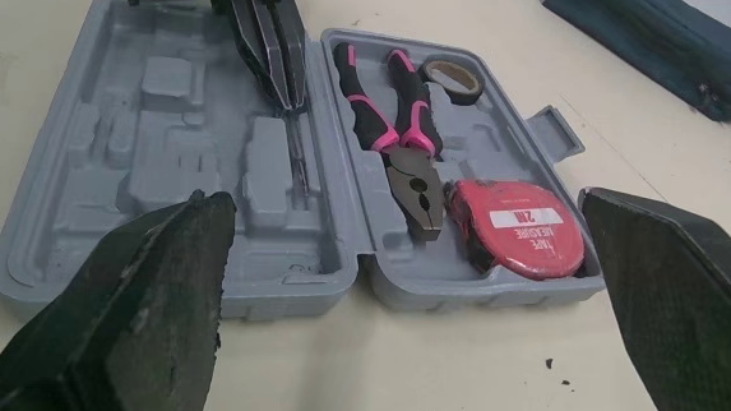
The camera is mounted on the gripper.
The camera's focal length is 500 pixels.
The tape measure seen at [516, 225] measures 5.9 centimeters across.
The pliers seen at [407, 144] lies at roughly 26.6 centimeters from the camera.
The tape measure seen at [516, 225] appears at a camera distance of 23.3 centimeters.
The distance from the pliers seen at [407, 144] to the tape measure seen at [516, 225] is 7.0 centimeters.
